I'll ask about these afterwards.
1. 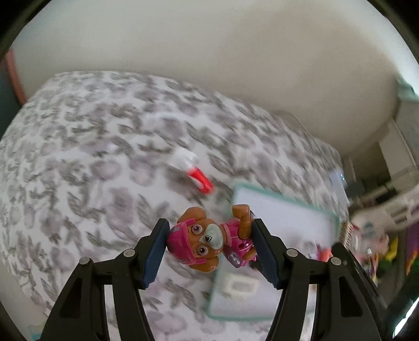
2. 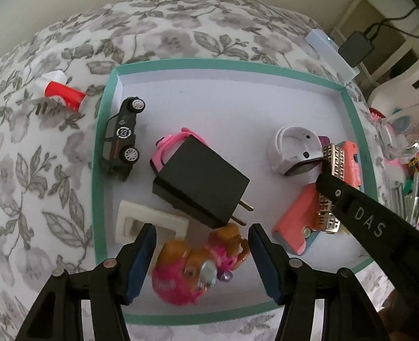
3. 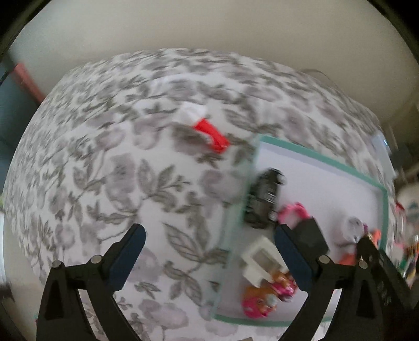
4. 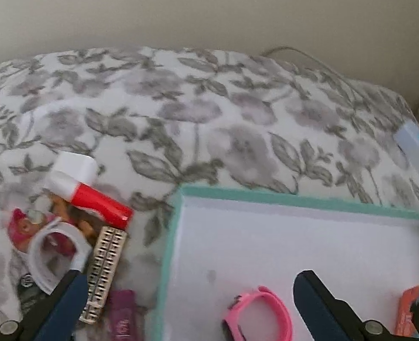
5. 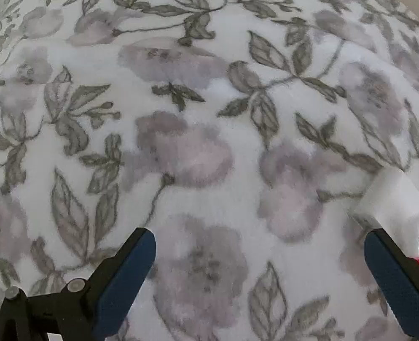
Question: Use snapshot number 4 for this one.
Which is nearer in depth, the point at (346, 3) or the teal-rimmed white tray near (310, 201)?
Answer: teal-rimmed white tray near (310, 201)

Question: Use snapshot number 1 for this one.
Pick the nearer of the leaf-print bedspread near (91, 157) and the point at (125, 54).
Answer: leaf-print bedspread near (91, 157)

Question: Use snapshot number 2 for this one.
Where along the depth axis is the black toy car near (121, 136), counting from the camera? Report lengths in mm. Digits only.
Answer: 127

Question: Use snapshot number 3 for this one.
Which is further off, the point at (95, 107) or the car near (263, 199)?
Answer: point at (95, 107)

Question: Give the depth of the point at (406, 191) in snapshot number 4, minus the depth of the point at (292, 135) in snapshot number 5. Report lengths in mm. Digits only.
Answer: 103

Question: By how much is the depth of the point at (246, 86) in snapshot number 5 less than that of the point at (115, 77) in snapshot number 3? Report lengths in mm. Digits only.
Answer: 140

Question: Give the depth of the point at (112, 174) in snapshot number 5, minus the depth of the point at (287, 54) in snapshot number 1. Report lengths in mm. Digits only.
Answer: -128

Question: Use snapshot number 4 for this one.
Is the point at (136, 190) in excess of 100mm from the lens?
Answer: Yes.

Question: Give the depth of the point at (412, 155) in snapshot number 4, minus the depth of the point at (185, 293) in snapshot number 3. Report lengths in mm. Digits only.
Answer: 135

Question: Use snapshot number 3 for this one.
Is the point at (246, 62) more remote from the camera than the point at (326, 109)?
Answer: Yes.

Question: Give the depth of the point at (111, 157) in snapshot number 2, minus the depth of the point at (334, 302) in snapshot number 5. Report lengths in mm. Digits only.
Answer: -26

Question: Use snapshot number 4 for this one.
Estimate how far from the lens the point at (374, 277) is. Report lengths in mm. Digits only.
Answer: 202

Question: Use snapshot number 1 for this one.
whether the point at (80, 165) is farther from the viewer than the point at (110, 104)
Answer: No.

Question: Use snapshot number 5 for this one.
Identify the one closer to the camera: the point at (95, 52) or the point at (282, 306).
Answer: point at (282, 306)

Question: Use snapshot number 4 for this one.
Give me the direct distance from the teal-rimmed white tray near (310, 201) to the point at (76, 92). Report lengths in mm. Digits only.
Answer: 316

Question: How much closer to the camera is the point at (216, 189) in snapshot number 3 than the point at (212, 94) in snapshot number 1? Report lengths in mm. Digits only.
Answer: 197

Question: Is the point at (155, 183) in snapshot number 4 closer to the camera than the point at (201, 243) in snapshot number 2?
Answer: No.

